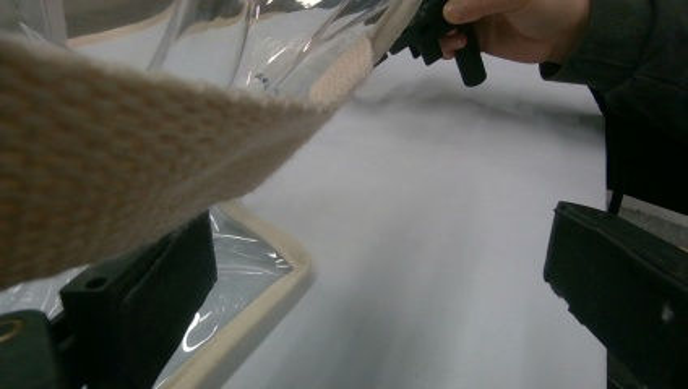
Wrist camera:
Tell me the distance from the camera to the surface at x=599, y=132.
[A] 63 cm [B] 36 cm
[B] 36 cm
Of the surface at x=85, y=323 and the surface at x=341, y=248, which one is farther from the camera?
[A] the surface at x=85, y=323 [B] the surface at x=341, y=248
[B] the surface at x=341, y=248
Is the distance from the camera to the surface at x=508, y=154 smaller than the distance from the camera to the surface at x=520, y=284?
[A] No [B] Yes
[A] No
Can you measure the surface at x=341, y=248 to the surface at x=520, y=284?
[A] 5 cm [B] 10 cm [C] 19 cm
[B] 10 cm
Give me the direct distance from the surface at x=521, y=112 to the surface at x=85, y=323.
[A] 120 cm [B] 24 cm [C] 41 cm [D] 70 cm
[C] 41 cm
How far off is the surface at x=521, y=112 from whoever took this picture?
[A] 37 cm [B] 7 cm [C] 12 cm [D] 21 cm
[A] 37 cm
